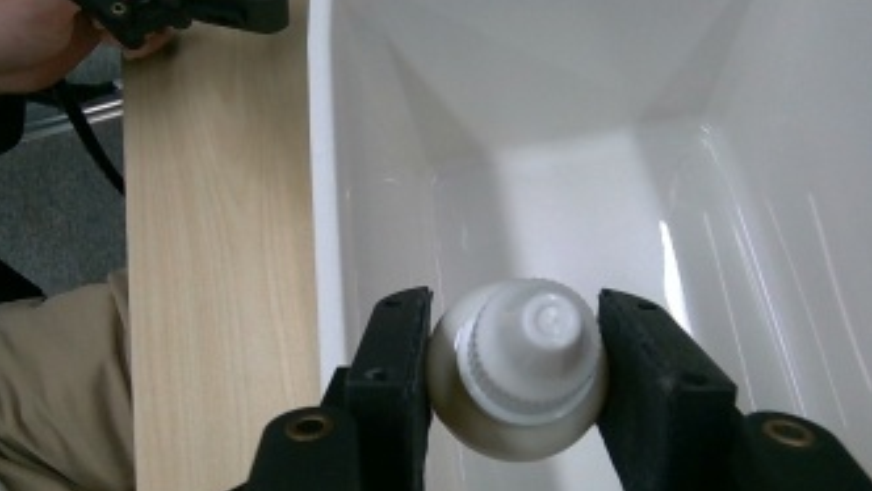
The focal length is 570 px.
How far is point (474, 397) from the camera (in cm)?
8.8
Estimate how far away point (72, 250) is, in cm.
110.3
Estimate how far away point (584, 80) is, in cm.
25.3
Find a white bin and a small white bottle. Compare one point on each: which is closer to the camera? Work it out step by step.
White bin: at (818, 174), depth ≈ 22.2 cm
Small white bottle: at (518, 371), depth ≈ 8.3 cm
Comparison: 8.3 < 22.2
Answer: small white bottle
